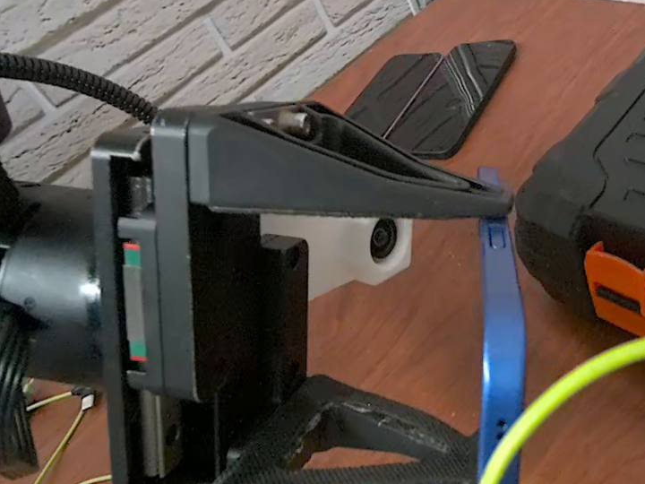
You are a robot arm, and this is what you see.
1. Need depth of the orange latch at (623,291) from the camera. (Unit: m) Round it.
Around 0.24 metres.
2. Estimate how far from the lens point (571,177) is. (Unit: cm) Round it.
Around 27 centimetres.
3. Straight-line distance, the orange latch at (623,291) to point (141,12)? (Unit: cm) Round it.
Around 55 centimetres.
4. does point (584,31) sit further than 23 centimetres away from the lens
Yes.
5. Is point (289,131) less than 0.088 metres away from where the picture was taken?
No.
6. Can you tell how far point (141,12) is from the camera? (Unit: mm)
Around 648 millimetres.
